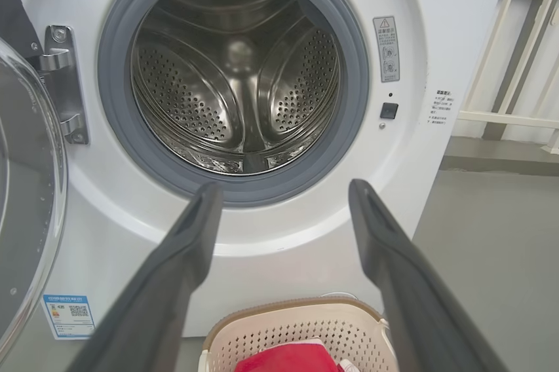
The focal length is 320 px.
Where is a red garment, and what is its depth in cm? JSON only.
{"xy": [294, 362], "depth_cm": 48.5}
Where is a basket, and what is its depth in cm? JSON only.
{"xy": [338, 321], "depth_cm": 53.6}
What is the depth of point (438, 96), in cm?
39.9
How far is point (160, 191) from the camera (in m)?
0.43
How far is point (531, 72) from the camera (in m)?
1.32
